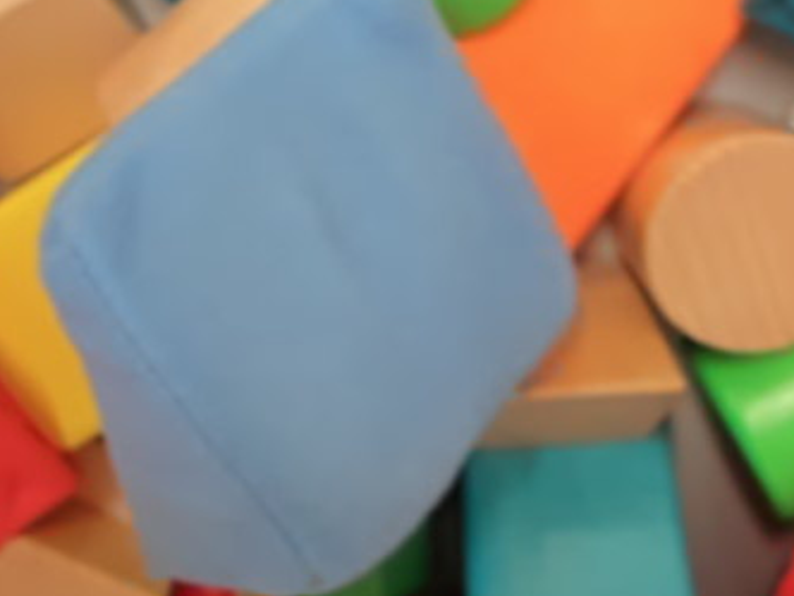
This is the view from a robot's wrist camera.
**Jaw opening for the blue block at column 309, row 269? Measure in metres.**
~0.075 m.

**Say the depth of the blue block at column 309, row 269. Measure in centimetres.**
~17.0 cm.

